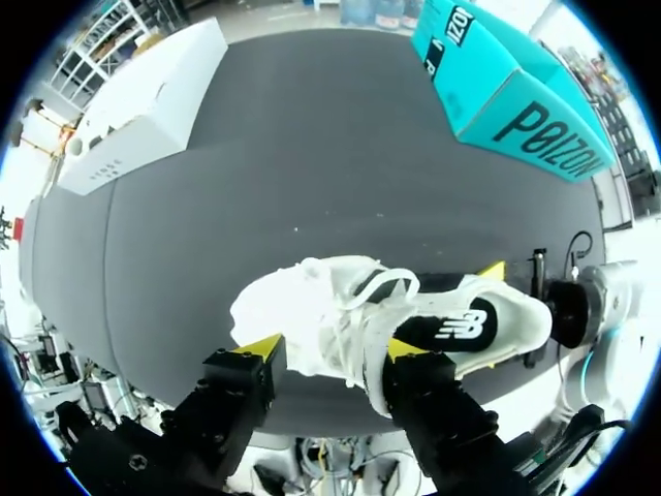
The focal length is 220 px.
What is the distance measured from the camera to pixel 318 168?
23.4 cm

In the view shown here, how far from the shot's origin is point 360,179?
0.233 m

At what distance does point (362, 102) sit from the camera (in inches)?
9.58

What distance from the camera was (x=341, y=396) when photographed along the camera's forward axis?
215mm

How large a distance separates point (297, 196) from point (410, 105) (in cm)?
21.0

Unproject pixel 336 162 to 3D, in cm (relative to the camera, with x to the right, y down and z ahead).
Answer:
(0.6, -10.4, 23.5)

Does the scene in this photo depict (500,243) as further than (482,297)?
Yes

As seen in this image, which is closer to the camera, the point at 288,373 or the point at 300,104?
the point at 288,373

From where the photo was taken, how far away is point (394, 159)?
0.236 meters

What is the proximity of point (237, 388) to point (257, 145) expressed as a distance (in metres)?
0.259

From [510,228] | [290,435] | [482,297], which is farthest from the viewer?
[510,228]

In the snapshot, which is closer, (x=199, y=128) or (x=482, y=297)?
(x=482, y=297)

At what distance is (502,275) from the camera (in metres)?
0.181

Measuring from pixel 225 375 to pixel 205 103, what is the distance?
0.376m

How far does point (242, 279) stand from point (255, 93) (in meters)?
0.267

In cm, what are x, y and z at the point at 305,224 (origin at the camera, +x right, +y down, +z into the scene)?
(-2.7, -3.0, 22.9)

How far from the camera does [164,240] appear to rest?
228 millimetres

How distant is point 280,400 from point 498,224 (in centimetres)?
35.9

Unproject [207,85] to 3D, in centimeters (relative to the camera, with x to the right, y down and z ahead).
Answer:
(-21.3, -28.9, 24.4)

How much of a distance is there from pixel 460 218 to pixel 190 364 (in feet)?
1.279

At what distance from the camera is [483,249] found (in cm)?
22.7

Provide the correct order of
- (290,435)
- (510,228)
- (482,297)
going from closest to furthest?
(482,297)
(290,435)
(510,228)

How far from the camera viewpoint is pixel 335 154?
0.236 meters
